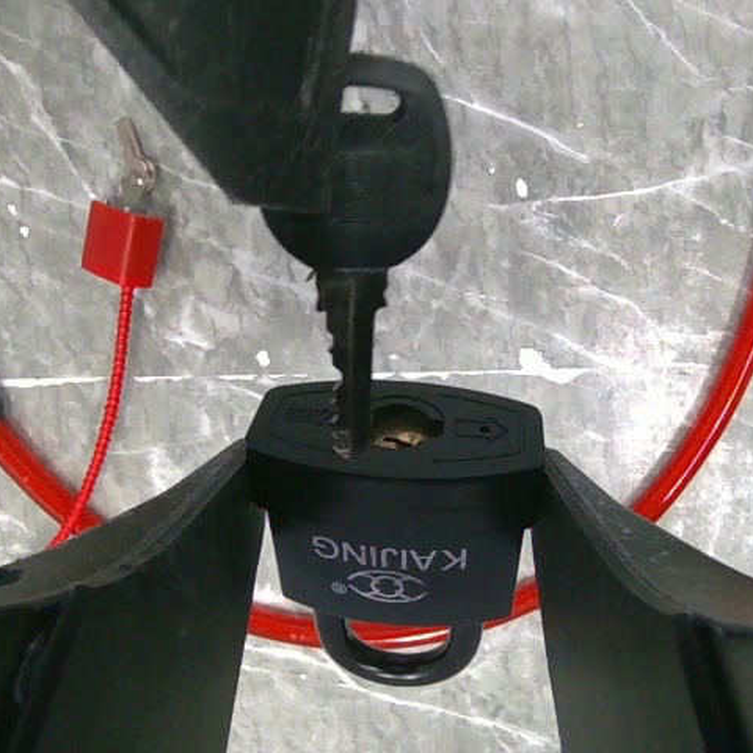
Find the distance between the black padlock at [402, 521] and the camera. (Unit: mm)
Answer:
125 mm.
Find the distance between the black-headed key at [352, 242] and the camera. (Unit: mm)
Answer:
93 mm.
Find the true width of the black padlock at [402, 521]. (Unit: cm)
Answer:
4.9 cm.
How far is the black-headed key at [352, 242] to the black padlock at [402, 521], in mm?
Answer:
55 mm.
